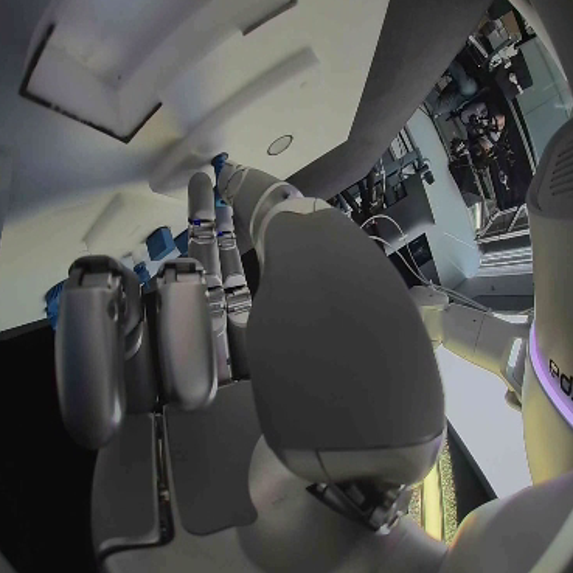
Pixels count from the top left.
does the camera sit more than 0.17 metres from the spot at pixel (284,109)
no
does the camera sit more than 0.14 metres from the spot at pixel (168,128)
no
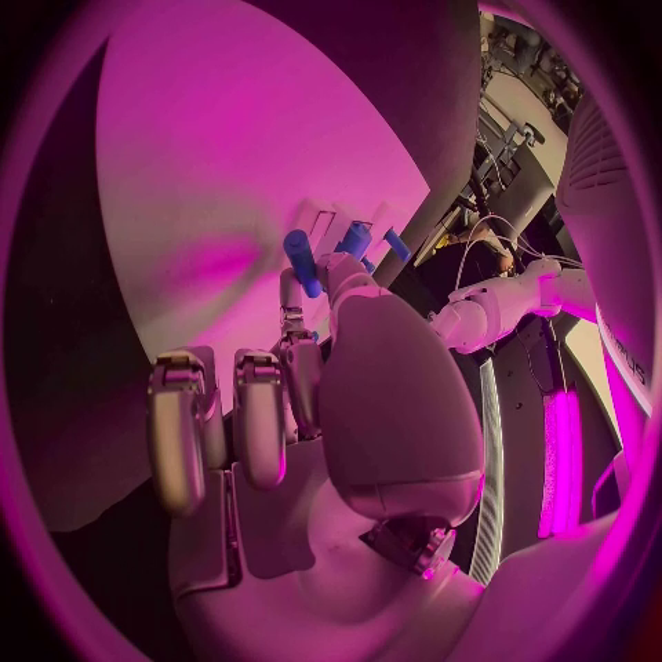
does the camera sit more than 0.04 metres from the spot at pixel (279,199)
yes
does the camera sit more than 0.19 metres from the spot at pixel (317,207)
no
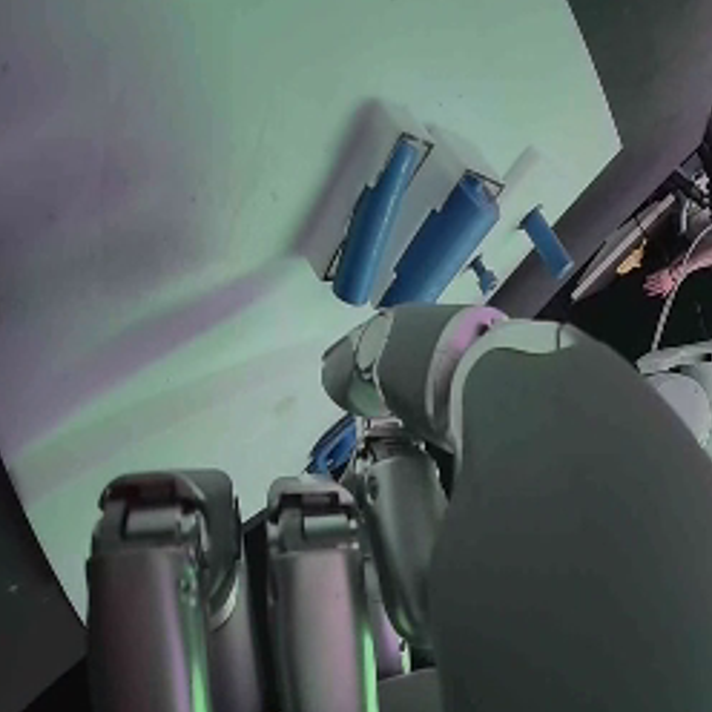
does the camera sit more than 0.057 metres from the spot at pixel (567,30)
yes
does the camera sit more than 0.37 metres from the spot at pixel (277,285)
no
